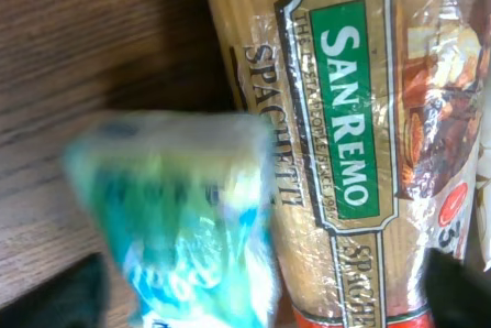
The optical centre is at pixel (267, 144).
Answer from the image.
Output the position of the packet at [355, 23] minus the position of the fingertips, along camera axes x right, y down, z forward, in centimeters. Answer: (2.1, -6.2, -1.2)
